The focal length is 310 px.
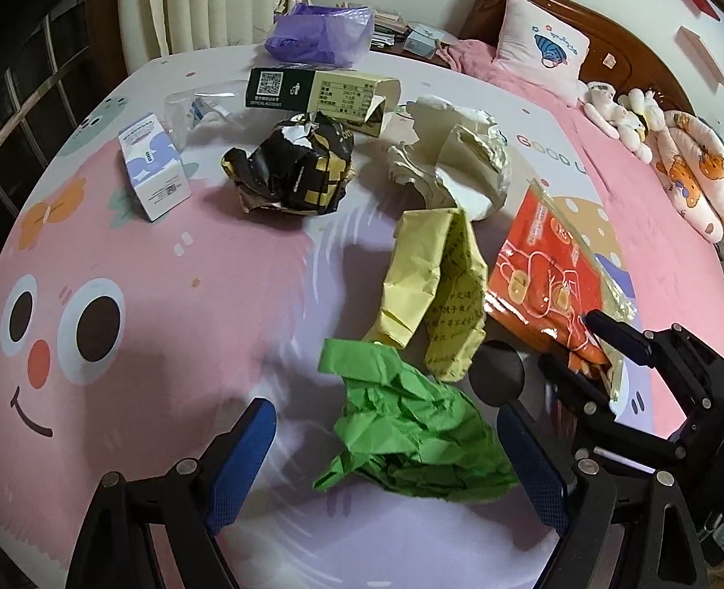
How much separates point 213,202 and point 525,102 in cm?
45.5

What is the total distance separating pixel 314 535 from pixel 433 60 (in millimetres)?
1193

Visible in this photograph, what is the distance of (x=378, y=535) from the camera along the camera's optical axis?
0.383 ft

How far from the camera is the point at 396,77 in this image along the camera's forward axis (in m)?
0.304

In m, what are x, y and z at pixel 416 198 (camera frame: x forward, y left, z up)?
(0.210, -0.038, 0.069)

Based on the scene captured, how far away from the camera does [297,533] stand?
0.113 meters

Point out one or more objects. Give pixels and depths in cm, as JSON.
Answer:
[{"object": "green paper", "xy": [412, 430], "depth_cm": 11.0}, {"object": "bed", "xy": [149, 281], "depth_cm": 15.7}]

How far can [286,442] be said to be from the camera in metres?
0.132

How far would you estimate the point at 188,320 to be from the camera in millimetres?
151

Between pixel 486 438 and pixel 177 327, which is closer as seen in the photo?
pixel 486 438

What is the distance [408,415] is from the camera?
0.112m

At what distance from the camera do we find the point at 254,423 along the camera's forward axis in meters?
0.098

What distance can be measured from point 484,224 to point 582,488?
0.190 meters

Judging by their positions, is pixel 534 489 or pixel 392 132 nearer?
pixel 534 489

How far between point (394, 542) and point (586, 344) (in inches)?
6.19

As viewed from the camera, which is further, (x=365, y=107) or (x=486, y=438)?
(x=365, y=107)

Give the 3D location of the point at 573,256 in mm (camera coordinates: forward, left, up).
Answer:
(173, -142, 29)

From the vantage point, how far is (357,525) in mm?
118
